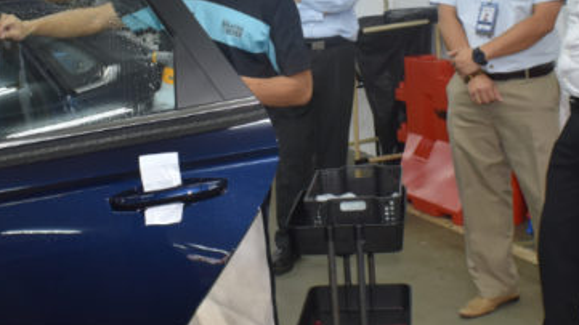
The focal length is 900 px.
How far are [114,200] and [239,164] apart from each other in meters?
0.26

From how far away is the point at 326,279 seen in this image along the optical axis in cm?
380

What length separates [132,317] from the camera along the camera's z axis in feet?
5.49

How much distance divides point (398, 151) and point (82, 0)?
3.90 meters

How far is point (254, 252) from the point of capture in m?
1.76

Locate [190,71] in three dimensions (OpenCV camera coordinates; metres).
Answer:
(-0.21, -0.19, 1.87)

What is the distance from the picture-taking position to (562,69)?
2.70 meters

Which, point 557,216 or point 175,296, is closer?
point 175,296

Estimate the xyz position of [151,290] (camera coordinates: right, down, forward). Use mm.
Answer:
(-259, 240, 1676)

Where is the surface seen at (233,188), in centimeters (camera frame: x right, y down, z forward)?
(-11, 5, 174)

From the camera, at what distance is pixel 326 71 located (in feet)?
13.7

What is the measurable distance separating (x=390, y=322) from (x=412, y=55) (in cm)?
356

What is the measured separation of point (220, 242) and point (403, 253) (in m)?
2.62

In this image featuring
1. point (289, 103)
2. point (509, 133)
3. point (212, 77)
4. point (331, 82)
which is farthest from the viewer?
point (331, 82)

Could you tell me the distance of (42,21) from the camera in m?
1.89

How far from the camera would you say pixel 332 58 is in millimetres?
4211

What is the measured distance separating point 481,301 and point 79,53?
2067 millimetres

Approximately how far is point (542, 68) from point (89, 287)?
211cm

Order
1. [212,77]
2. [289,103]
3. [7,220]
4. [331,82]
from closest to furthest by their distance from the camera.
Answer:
[7,220] → [212,77] → [289,103] → [331,82]

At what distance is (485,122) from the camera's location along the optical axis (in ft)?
10.9

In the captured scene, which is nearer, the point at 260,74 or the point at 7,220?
the point at 7,220

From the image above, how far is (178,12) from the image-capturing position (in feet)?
6.39

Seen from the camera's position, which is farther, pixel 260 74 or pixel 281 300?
pixel 281 300
